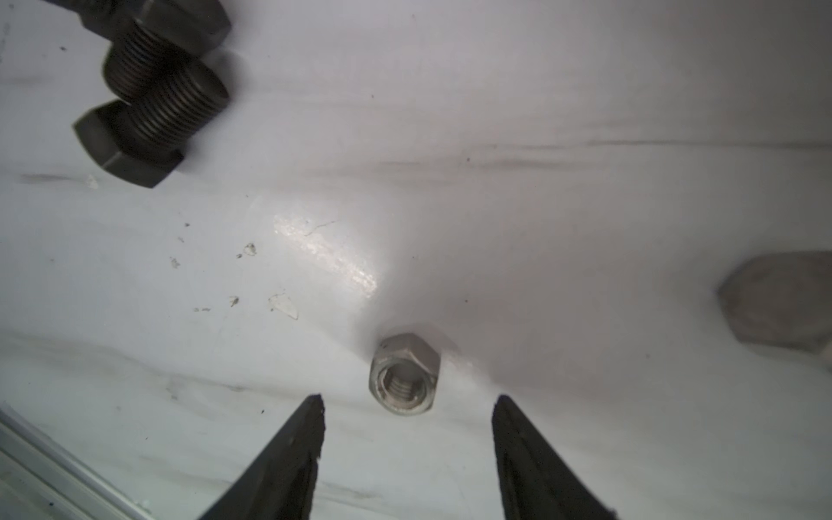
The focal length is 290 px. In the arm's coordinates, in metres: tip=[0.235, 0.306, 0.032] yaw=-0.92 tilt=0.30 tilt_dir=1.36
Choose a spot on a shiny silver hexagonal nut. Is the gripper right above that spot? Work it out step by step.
Shiny silver hexagonal nut: at (405, 360)
Going straight down, the gripper lands at: (414, 402)
Offset right in the picture ≈ -0.003 m
Offset up in the picture ≈ 0.016 m
Picture right, in the arm's axes = (cos(yaw), sin(yaw)) = (cos(-0.92), sin(-0.92)) = (0.606, -0.796)
Picture up, in the arm's axes = (-sin(yaw), cos(yaw)) = (0.796, 0.606)
Move = offset right × picture right + offset up × picture up = -0.003 × (0.606, -0.796) + 0.016 × (0.796, 0.606) = (0.011, 0.012) m
Target = tip + move = (0.235, 0.306) + (0.011, 0.012) = (0.246, 0.318) m
Length of the move = √(0.011² + 0.012²) = 0.016 m
Lined up (within 0.02 m)? 0.016 < 0.02, so yes
